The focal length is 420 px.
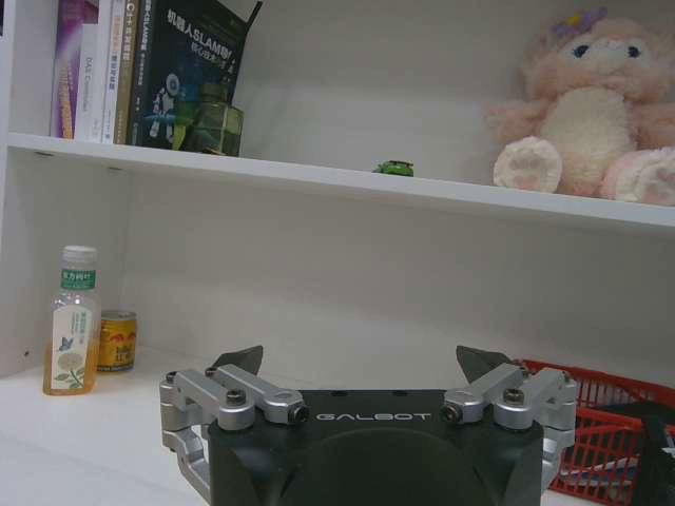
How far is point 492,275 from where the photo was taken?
652mm

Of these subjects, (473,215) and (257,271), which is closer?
(473,215)

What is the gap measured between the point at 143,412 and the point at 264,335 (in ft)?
0.780

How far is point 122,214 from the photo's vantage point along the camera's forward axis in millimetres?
772

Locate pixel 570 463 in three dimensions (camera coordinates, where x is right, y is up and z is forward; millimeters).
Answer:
(274, -244, 485)

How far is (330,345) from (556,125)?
0.471m

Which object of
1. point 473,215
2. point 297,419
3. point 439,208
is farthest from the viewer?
point 473,215

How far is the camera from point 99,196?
711mm

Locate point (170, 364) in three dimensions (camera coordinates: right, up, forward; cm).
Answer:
(-29.5, -18.7, 72.4)

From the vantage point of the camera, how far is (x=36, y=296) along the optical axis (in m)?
0.621

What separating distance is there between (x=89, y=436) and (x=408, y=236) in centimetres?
51.3

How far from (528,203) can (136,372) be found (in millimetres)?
626

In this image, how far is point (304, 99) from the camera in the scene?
2.298ft

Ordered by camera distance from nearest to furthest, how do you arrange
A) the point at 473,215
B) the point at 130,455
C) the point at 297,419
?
the point at 297,419, the point at 130,455, the point at 473,215

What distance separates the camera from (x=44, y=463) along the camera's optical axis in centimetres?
40.8

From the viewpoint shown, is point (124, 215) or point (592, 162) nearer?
point (592, 162)

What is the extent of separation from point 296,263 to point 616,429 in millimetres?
497

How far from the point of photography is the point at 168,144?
2.005ft

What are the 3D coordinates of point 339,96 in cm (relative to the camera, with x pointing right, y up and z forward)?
(0.1, 26.9, 68.7)

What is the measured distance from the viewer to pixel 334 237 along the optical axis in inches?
27.60

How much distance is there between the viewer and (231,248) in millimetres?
743

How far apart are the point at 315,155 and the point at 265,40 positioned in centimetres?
21.9

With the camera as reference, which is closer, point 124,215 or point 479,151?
point 479,151
